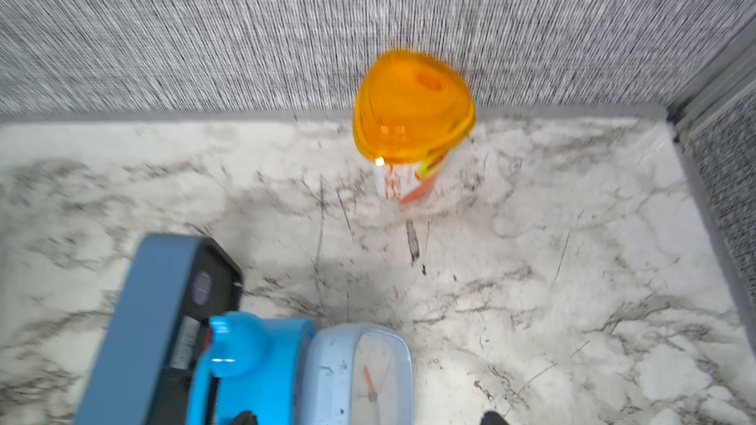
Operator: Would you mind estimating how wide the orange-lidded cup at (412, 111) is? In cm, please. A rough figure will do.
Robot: roughly 8 cm
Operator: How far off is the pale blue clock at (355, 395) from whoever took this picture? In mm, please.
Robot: roughly 198 mm
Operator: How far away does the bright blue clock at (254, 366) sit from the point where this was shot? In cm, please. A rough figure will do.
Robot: roughly 18 cm
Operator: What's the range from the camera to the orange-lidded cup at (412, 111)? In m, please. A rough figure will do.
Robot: roughly 0.24 m
